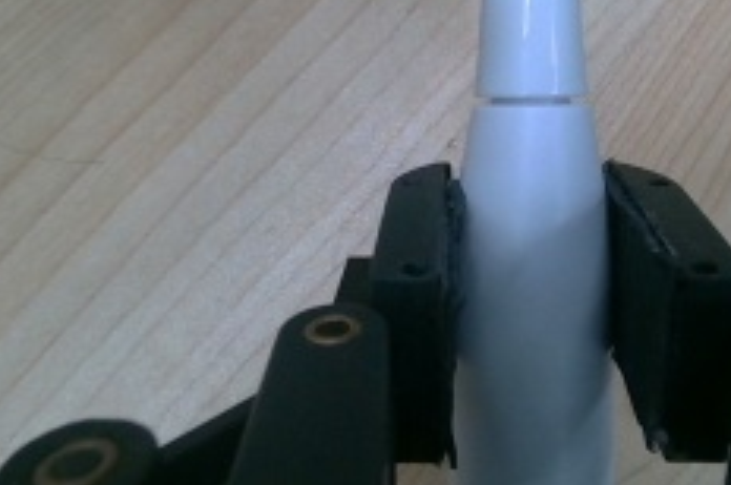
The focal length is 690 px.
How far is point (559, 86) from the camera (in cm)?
9.2
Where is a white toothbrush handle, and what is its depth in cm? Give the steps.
Pixel: (530, 42)
Edges: (464, 182), (600, 182)
Size in pixels = 600 - 464 = 136 px
Real size ≈ 1.9 cm
Distance = focal length * real size / size in pixels = 690 * 1.9 / 136 = 9.6 cm
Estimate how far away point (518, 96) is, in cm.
9.2
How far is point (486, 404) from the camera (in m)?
0.094
